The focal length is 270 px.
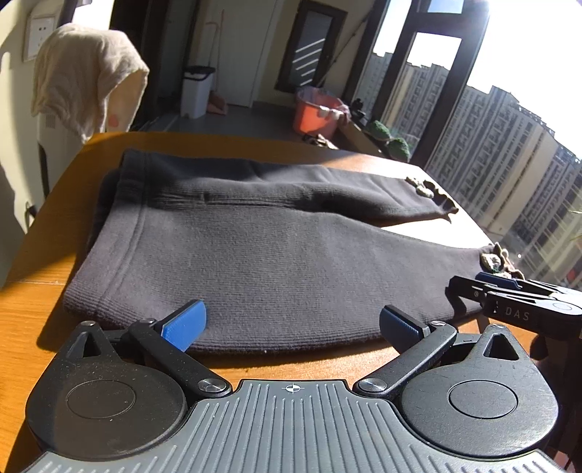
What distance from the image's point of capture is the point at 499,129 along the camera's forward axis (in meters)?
0.894

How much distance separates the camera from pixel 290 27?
1.866 meters

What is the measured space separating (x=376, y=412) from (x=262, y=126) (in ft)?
6.984

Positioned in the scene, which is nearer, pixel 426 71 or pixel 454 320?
pixel 454 320

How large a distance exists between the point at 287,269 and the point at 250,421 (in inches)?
5.81

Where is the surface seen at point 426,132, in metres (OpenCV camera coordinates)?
(0.730, -0.590, 1.268)

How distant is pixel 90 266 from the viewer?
134 mm

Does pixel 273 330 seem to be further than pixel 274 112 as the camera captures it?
No

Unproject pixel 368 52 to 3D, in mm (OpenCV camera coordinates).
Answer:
(709, -1737, 2001)

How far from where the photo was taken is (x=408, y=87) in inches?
60.75

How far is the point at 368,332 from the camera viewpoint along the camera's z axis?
168 millimetres

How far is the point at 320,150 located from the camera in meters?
0.412

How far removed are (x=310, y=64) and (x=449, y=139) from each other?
5.219 ft

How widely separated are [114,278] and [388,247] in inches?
8.99

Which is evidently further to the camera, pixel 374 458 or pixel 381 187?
pixel 381 187

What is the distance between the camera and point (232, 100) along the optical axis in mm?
2212

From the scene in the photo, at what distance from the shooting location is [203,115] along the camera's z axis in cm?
190.0
